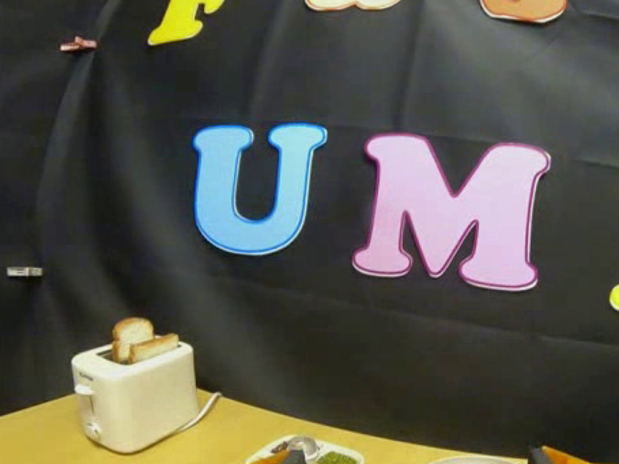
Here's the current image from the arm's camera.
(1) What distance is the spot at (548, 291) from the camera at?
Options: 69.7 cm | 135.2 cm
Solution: 69.7 cm
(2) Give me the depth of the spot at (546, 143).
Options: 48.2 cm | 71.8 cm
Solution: 71.8 cm
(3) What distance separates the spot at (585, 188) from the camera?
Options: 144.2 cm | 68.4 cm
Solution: 68.4 cm
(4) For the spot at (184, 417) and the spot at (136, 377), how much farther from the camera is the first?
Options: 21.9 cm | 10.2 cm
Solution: 10.2 cm
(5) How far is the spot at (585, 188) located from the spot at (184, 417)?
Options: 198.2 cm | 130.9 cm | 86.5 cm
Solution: 86.5 cm
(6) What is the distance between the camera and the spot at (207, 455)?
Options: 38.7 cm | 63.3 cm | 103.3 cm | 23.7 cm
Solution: 63.3 cm
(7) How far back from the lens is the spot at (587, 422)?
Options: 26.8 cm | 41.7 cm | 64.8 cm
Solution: 64.8 cm
